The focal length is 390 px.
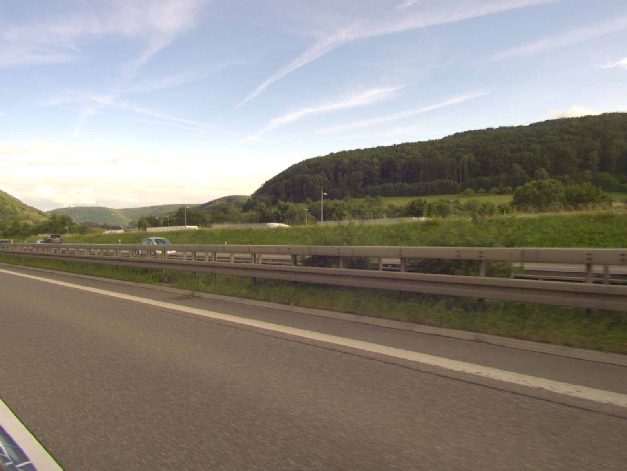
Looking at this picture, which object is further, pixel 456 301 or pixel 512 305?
pixel 456 301

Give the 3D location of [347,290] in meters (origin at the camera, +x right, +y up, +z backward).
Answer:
(0.66, -1.06, -7.74)

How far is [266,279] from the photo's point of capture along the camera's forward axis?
861cm

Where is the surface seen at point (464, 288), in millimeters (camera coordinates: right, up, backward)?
(2251, -770, -5900)

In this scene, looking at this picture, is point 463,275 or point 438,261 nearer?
point 463,275

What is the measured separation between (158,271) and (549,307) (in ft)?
36.9

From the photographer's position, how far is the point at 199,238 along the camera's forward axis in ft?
157

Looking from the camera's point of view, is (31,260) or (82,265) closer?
(82,265)

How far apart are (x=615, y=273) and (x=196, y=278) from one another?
945cm

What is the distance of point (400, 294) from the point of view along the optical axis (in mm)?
6998

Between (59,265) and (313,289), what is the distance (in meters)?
15.0

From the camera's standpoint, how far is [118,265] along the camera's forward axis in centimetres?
1334

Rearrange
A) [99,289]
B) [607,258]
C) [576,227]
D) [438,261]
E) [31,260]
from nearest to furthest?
[607,258] < [438,261] < [99,289] < [31,260] < [576,227]

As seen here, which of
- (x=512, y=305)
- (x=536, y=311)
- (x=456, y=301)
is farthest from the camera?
(x=456, y=301)

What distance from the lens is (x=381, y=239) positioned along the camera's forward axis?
3117cm

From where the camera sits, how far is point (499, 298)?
5.59 metres

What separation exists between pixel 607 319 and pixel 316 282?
4.53 meters

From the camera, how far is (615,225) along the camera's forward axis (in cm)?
2256

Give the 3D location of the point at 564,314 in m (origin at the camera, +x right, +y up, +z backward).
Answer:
(3.45, -1.05, -5.50)

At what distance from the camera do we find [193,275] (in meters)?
12.1

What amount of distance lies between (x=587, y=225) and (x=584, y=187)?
48409 mm

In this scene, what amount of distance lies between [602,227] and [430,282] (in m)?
21.9

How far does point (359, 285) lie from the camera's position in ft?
23.1
